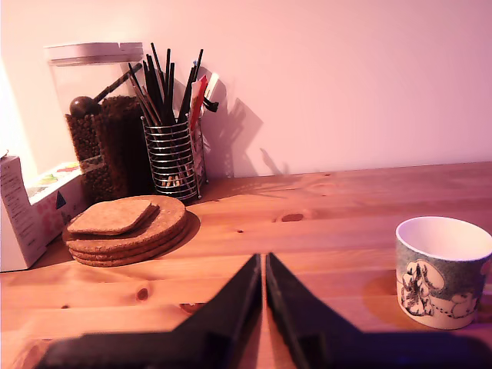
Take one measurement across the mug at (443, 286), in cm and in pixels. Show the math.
Actual size ≈ 10.3 cm
Opposite edges: (443, 217), (443, 328)
Size in pixels = 328 - 217 = 111 px
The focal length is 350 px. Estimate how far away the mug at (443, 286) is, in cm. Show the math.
Depth = focal length · actual size / size in pixels = 350 · 10.3 / 111 = 32.5 cm
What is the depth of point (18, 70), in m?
0.664
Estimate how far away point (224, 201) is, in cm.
65.1
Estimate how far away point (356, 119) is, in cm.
69.9
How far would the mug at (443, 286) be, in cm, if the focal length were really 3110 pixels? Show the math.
Depth = focal length · actual size / size in pixels = 3110 · 10.3 / 111 = 288.6 cm
